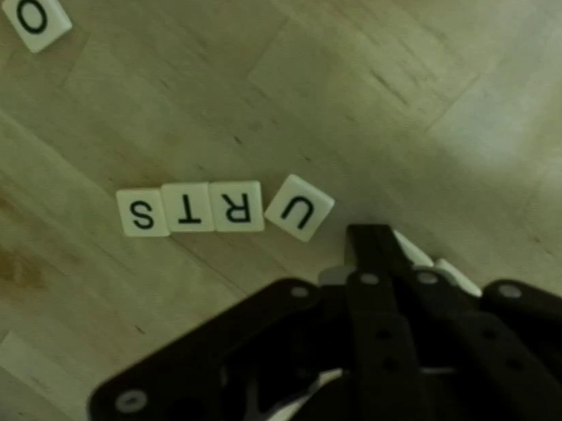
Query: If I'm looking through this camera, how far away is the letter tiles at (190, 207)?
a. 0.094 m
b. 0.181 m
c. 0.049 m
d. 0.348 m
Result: b. 0.181 m
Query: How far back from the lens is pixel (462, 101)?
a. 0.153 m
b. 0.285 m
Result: a. 0.153 m
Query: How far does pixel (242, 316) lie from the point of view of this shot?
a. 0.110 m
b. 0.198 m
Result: a. 0.110 m
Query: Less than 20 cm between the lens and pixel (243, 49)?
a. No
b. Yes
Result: b. Yes
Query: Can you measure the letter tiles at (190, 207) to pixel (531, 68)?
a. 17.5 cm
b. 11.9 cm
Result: b. 11.9 cm
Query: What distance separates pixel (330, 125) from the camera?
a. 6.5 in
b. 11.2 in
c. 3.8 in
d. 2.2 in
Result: a. 6.5 in
